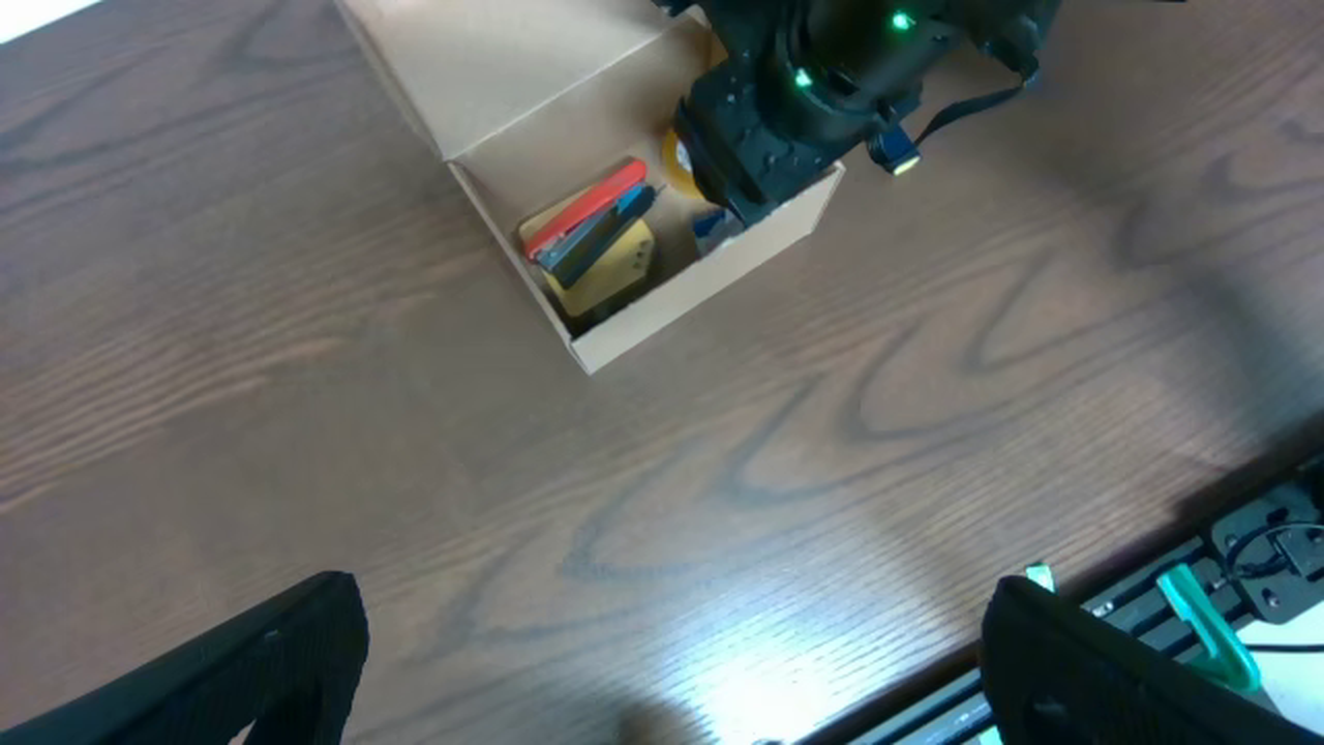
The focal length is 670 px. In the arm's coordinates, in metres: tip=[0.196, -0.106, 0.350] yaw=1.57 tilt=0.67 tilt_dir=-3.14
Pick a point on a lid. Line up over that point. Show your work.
Lid: pixel (485, 58)
Spot straight below the gripper: (664, 536)
Error right in the image: about -0.113 m
Error up in the image: about 0.287 m
Image right, in the arm's axes = (cos(yaw), sin(yaw)) = (cos(1.57), sin(1.57)) = (0.001, 1.000)
Image up, in the arm's axes = (-sin(yaw), cos(yaw)) = (-1.000, 0.001)
Move = error right * image right + error up * image up = -0.113 * (0.001, 1.000) + 0.287 * (-1.000, 0.001) = (-0.287, -0.113) m
Target = tip + move = (0.196, -0.106) + (-0.287, -0.113) = (-0.091, -0.219) m
Distance to move = sqrt((-0.287)^2 + (-0.113)^2) = 0.308 m
Already lined up (within 0.02 m)? 0.308 >= 0.02, so no
